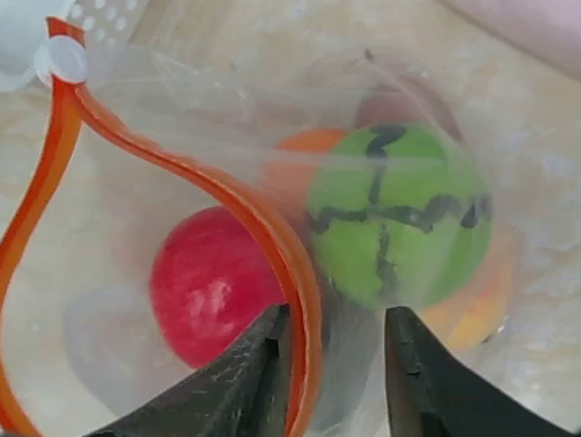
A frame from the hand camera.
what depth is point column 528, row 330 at 36.8cm
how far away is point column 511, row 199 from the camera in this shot 38.0cm
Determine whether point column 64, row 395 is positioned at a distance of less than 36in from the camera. yes
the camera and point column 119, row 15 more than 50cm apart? no
